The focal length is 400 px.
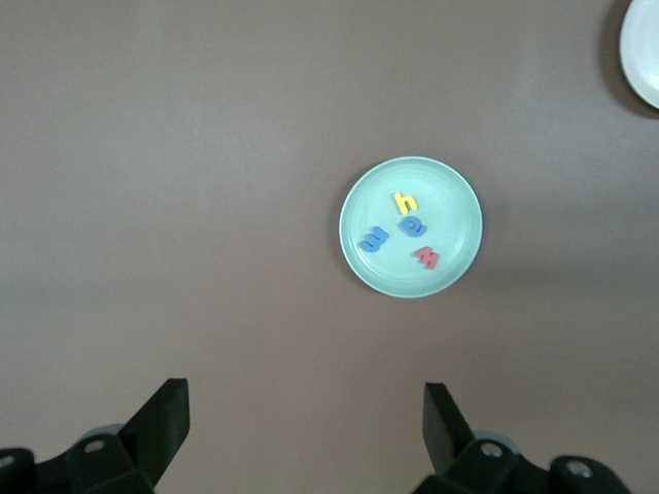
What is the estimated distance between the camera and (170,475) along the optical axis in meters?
0.675

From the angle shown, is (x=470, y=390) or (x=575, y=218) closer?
(x=575, y=218)

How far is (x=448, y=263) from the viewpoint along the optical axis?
0.582 m

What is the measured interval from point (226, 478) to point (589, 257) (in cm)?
68.1

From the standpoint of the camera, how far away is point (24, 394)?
2.149 feet

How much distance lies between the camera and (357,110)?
21.99 inches

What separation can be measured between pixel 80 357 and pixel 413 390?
1.764 feet

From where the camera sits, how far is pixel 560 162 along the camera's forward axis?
0.562 m

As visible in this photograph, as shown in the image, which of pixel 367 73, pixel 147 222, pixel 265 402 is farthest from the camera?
pixel 265 402

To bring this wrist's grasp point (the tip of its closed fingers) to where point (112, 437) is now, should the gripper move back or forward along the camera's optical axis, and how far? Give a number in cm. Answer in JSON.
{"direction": "back", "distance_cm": 5.5}

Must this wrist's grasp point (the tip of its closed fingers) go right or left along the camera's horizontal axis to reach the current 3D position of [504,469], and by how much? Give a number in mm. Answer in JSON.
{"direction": "right", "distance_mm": 52}

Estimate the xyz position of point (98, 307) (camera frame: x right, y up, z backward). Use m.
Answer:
(-0.369, -0.088, -0.624)

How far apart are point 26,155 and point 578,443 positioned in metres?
0.961

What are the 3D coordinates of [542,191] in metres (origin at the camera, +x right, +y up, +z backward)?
(0.301, 0.086, -0.570)

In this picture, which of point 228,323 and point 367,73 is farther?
point 228,323

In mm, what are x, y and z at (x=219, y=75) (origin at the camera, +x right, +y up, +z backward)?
(-158, 246, -556)

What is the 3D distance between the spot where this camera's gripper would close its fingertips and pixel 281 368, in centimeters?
49.0

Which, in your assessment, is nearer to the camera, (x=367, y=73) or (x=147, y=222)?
(x=367, y=73)

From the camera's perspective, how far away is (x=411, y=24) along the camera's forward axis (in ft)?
1.759

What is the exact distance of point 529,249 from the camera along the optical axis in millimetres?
586

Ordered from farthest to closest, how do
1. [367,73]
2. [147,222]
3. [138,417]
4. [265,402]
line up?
[265,402] → [147,222] → [367,73] → [138,417]

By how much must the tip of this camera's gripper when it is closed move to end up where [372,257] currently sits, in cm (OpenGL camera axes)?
(6.8, 5.3, -42.4)

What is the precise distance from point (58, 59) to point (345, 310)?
21.52 inches

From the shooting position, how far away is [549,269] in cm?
59.0

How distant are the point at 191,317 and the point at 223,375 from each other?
0.352 ft

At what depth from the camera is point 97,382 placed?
0.647 metres

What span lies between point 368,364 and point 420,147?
0.338 metres
